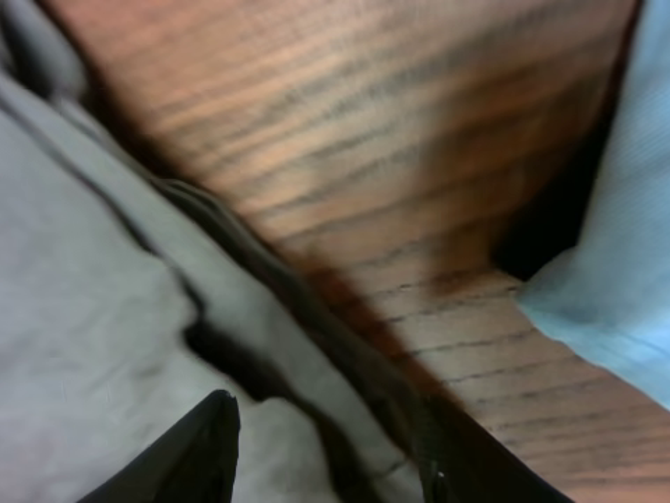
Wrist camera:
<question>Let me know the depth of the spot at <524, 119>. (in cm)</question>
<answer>Approx. 9.6 cm.</answer>
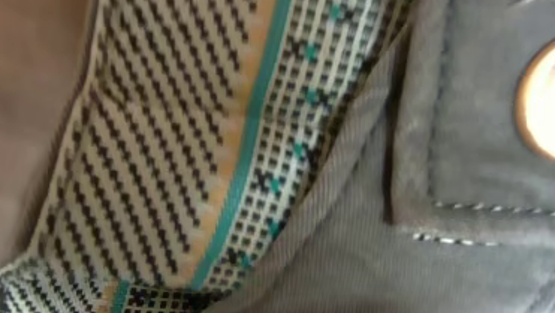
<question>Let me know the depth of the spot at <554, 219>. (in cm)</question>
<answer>Approx. 8.2 cm.</answer>
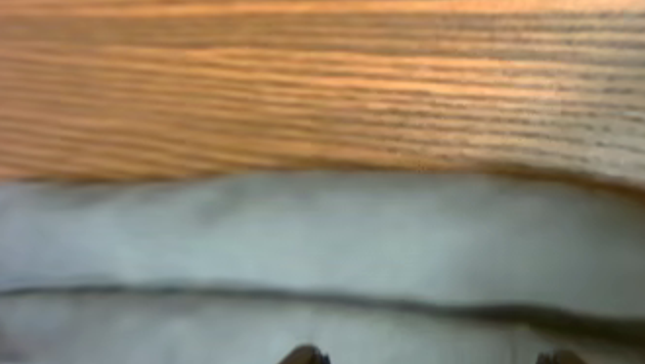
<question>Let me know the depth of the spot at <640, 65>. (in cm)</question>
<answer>Approx. 13.1 cm.</answer>
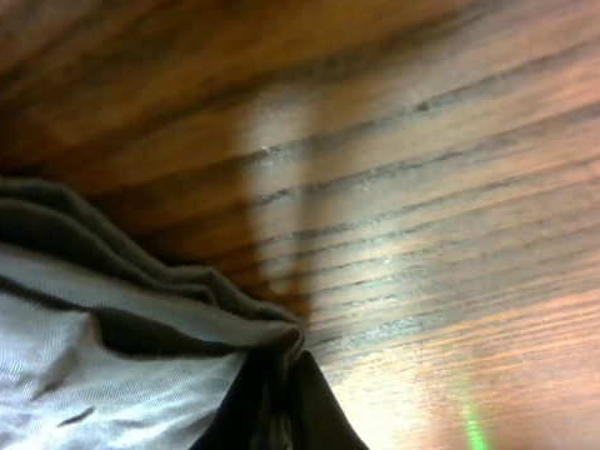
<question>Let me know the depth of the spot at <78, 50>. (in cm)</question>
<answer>Approx. 4.2 cm.</answer>
